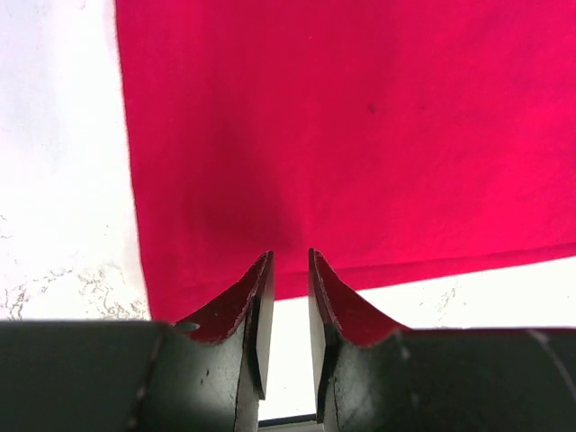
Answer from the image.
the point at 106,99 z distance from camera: 0.123 m
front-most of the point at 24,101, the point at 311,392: the point at 24,101
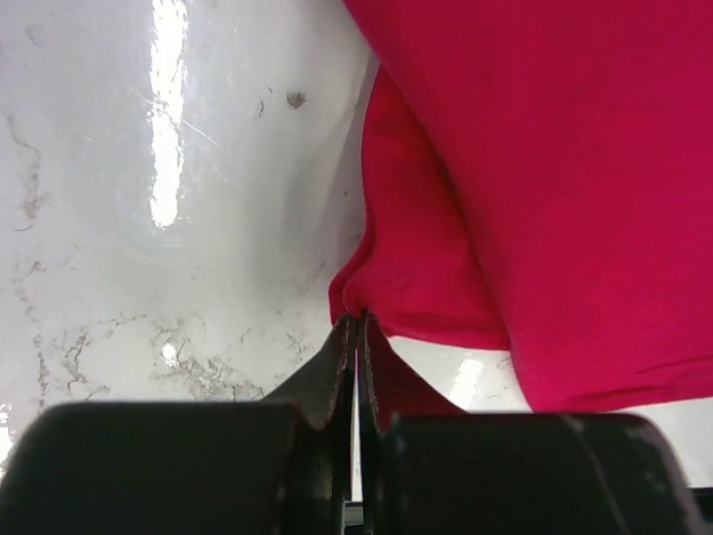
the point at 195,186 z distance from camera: 0.135 m
